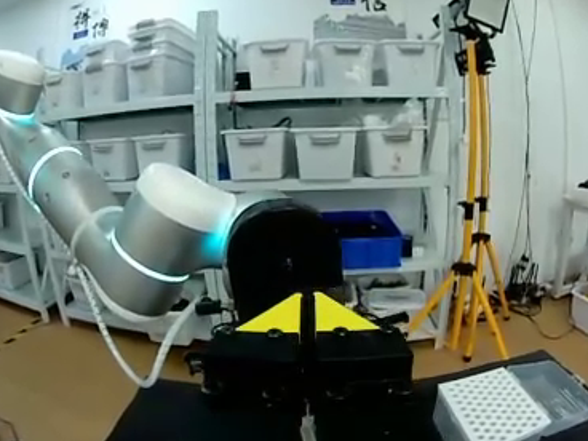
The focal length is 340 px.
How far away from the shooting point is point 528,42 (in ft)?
5.695

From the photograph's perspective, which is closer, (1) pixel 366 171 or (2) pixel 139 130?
(1) pixel 366 171

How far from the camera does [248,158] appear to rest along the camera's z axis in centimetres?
148.3

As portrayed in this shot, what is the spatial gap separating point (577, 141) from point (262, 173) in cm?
240.4

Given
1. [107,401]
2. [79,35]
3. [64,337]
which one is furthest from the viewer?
[79,35]

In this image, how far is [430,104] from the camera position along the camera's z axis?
5.800ft

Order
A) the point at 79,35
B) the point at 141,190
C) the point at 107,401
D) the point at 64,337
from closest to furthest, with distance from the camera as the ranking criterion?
the point at 141,190, the point at 107,401, the point at 64,337, the point at 79,35

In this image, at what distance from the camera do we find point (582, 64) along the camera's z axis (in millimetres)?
1739

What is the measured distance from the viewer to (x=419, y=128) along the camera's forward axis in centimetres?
136.3

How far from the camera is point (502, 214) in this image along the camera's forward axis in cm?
201.5

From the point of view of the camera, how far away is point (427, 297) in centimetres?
196.8

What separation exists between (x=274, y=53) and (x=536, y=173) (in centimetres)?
197.9

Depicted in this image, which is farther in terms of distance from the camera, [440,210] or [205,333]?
[440,210]

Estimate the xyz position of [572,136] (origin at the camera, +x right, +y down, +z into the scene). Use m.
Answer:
(2.150, -0.566, 1.880)

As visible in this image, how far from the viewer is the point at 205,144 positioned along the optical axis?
152.1cm

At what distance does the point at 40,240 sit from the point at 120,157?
3.555 feet

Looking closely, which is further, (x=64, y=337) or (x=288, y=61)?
(x=64, y=337)

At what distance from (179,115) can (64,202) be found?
1.754 m

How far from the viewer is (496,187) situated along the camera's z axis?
1.978 meters

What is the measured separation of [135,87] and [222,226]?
155.2 centimetres

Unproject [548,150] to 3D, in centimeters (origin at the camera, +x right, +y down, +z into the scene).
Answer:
(186.9, -44.6, 191.8)

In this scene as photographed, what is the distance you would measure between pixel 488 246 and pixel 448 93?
2.901ft

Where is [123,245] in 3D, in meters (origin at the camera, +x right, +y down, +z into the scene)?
(-0.168, 0.029, 0.304)
